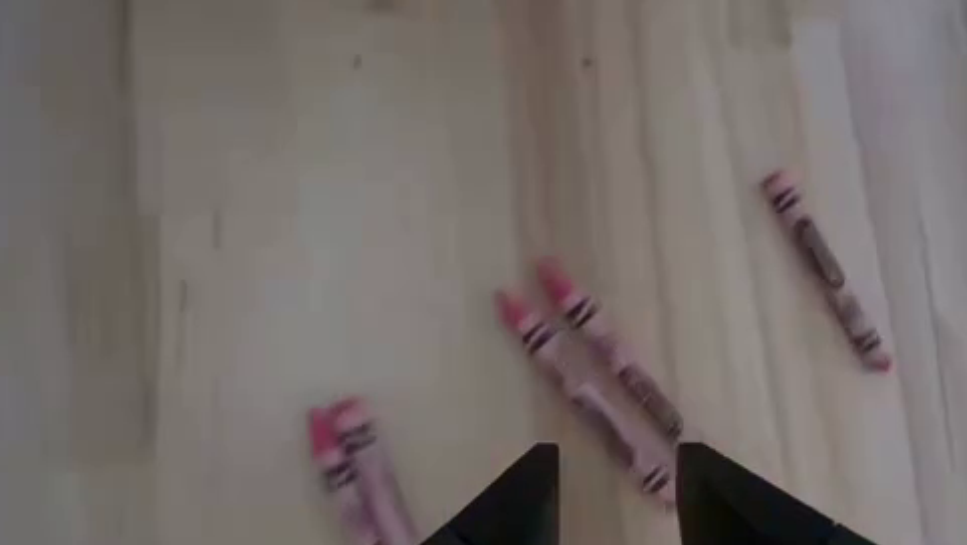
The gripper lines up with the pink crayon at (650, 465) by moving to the right.
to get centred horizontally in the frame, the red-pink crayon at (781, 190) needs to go left.
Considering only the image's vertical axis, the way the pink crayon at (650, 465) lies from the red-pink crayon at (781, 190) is down.
